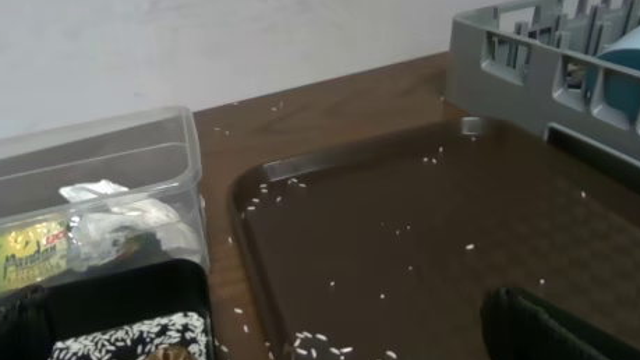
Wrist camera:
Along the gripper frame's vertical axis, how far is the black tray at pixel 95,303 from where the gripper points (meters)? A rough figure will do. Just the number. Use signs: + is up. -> -0.16
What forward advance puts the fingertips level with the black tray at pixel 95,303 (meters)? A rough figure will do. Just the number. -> 0.16
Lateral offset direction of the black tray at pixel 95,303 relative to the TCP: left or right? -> left
